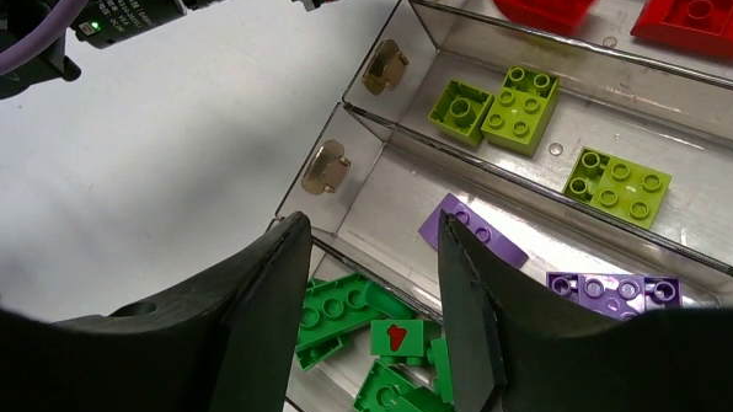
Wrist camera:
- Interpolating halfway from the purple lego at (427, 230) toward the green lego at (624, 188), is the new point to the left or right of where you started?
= right
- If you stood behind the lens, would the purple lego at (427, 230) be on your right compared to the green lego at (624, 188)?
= no
